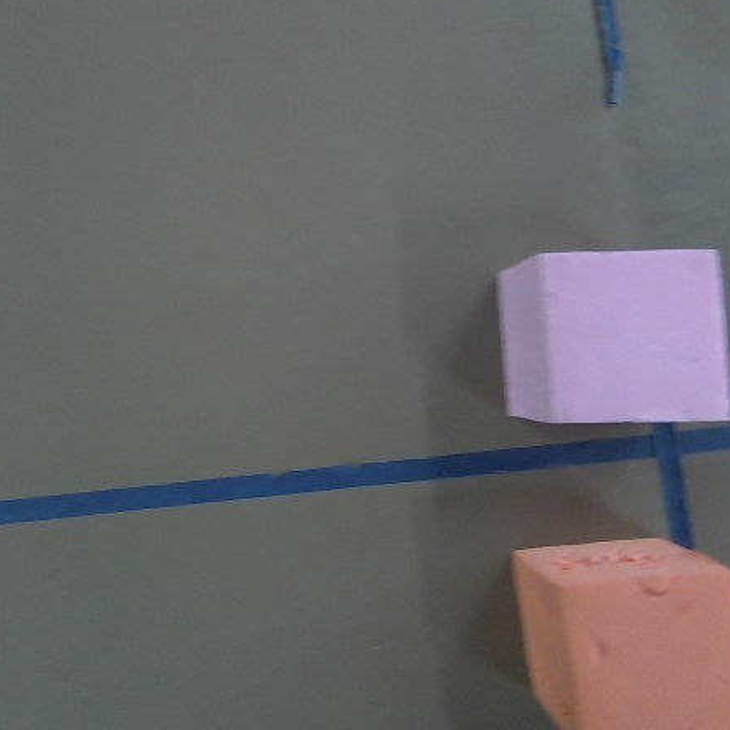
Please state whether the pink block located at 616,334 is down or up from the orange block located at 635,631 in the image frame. Up.
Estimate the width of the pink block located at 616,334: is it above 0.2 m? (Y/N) N.
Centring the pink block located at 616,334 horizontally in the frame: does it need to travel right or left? Left.
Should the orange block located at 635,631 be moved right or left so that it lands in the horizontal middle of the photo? Left.
